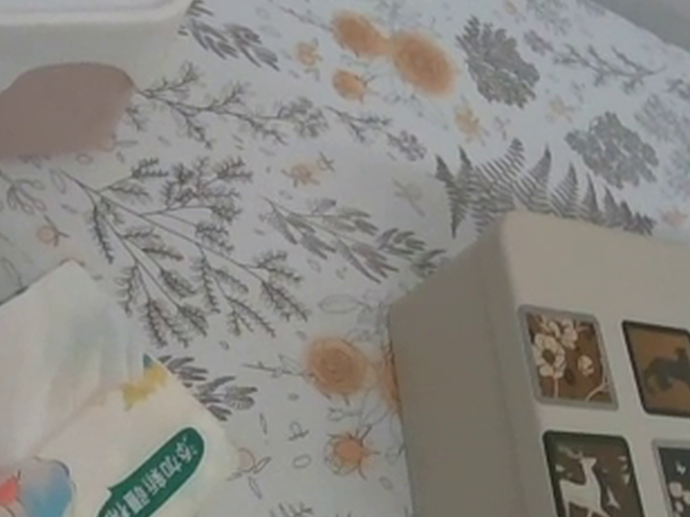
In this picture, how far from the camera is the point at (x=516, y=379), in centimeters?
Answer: Approx. 32.6 cm.
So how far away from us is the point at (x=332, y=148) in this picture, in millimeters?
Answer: Approx. 446 mm.
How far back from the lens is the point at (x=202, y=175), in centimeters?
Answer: Approx. 39.7 cm.
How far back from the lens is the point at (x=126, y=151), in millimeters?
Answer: Approx. 382 mm.
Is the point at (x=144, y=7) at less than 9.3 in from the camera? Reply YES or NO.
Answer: NO.
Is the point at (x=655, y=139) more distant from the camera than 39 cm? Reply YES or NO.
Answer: YES.
